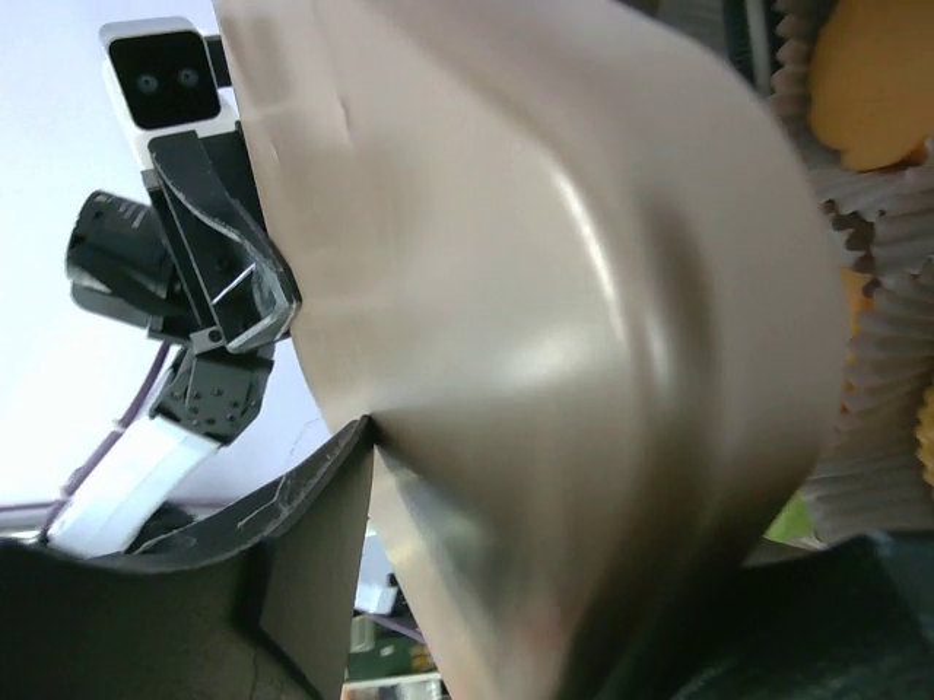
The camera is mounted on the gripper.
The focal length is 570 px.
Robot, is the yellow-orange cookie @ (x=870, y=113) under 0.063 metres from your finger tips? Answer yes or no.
no
